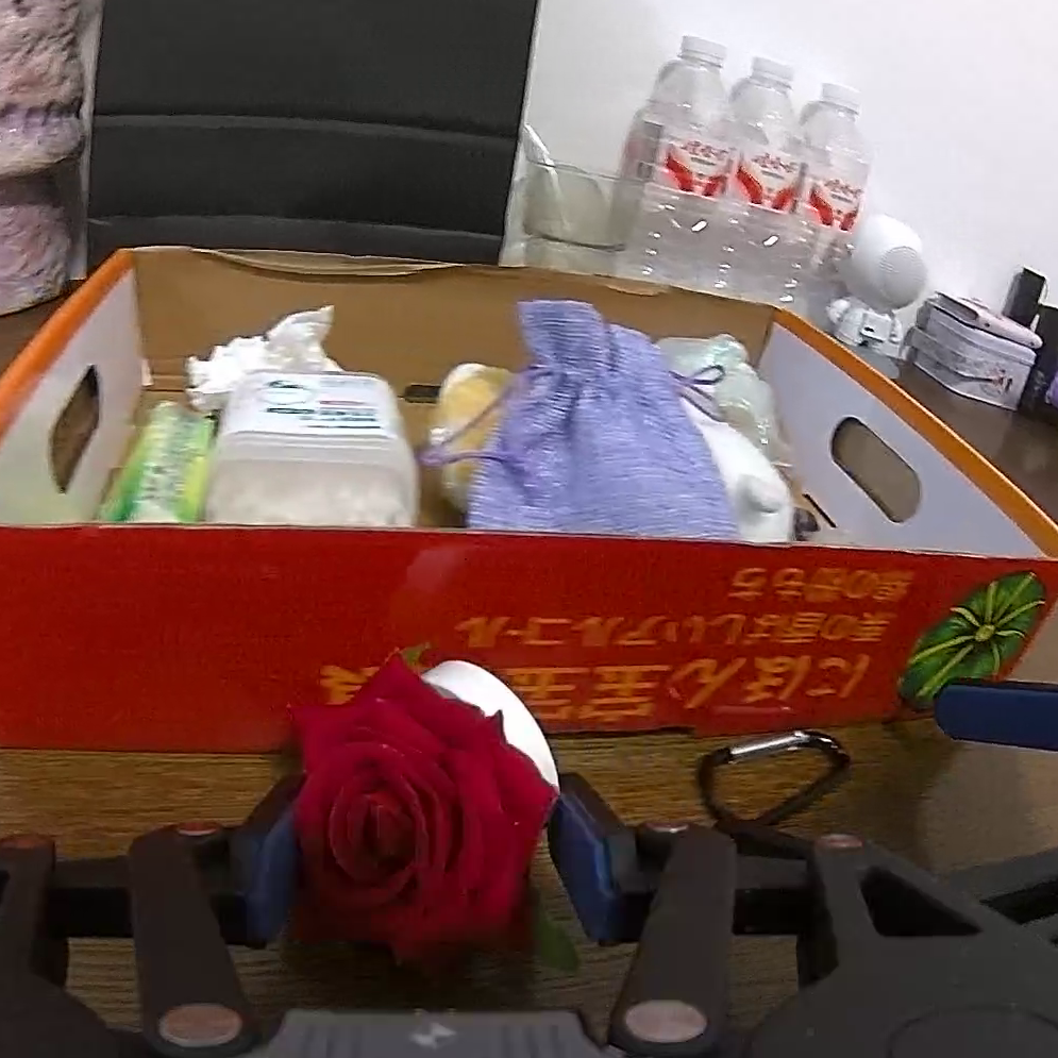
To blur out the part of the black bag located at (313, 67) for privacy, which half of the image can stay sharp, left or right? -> Right.
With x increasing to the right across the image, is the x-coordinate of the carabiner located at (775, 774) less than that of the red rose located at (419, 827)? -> No.
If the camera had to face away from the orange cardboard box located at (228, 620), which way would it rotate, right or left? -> Right.
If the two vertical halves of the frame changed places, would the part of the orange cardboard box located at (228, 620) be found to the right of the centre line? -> Yes.
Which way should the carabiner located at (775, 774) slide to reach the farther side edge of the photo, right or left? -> Left.
